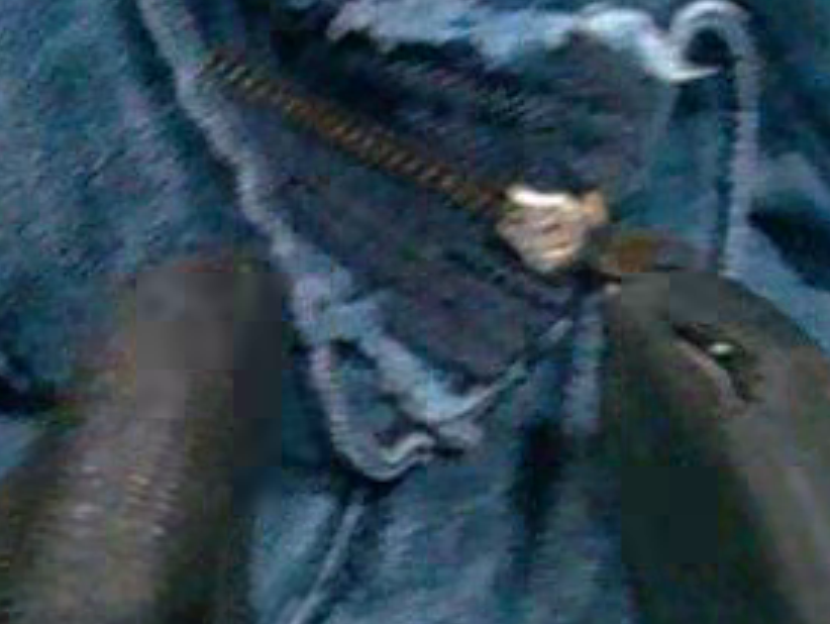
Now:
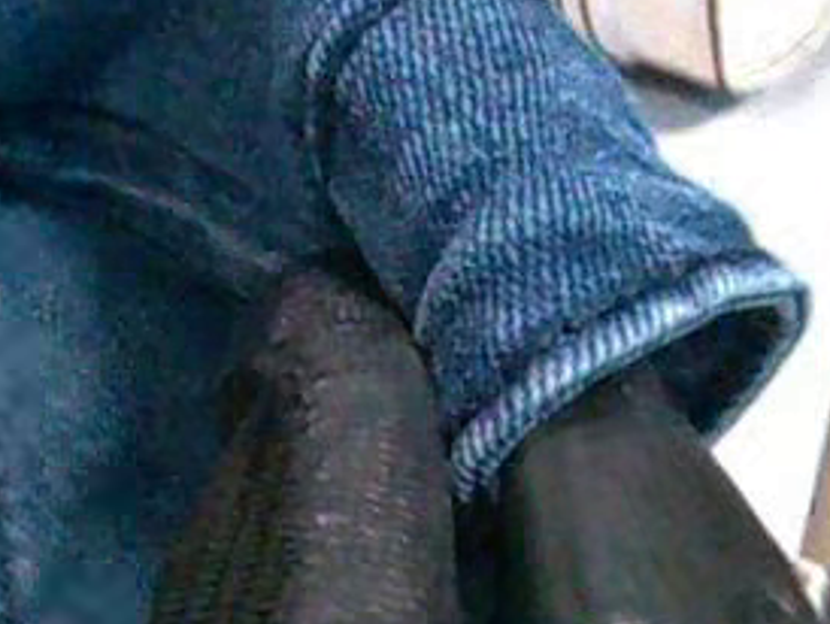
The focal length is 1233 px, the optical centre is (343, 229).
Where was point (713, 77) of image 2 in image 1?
out of view
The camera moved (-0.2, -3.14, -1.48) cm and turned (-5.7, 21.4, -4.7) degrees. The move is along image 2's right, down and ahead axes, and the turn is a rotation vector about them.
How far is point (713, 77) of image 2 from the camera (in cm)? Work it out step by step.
Same point in image 1: out of view, so can't triangulate
Depth ≈ 24.2 cm
